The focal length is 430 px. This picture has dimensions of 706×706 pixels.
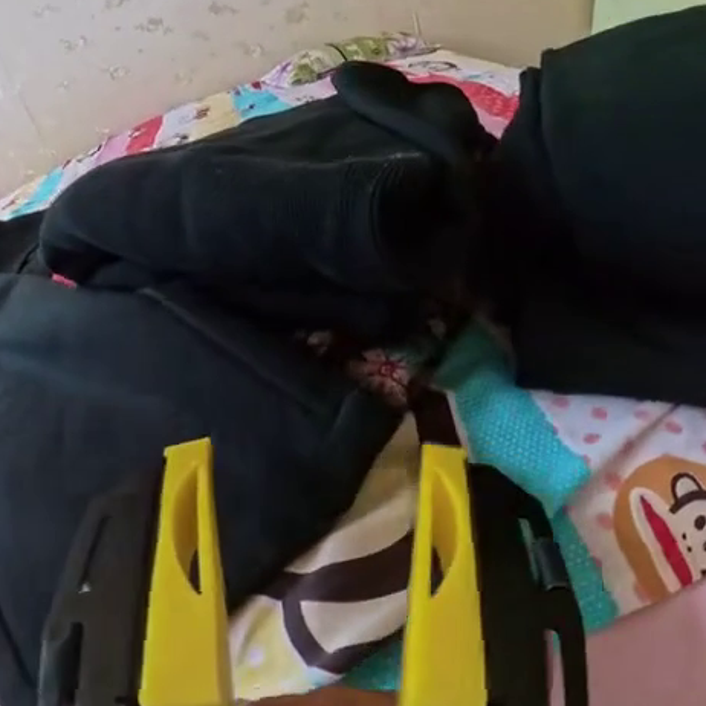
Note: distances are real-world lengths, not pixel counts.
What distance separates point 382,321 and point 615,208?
0.477ft

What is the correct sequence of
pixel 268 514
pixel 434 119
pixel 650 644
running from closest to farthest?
pixel 650 644 → pixel 268 514 → pixel 434 119

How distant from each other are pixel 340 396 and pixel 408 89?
29.2cm

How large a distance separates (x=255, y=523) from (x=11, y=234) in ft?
3.09

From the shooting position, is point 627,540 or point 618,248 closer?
point 627,540

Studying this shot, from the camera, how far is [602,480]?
179 mm

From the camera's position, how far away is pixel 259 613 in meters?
0.16

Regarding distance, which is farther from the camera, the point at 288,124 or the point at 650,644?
the point at 288,124

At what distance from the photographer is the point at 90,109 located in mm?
1367

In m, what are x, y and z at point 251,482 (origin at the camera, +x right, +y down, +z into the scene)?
(-0.049, 0.061, 0.196)

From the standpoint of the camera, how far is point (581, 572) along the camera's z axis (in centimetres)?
14.8

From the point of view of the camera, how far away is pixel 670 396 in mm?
205

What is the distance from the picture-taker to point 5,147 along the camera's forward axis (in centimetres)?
130.2

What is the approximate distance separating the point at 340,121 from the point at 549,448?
25.5 centimetres

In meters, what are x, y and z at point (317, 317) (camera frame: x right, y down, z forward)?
(-0.018, -0.019, 0.226)

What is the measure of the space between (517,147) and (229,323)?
0.21 m

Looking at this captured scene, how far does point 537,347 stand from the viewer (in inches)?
9.38

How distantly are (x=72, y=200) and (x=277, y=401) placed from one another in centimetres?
18.5

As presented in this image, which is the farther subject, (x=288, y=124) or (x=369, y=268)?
(x=288, y=124)

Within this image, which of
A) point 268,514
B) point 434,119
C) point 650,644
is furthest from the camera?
point 434,119

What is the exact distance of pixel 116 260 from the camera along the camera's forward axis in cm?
24.9

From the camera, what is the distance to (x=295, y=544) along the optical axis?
17.9 centimetres

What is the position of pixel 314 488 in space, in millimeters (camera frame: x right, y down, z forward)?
(-18, 63, 193)
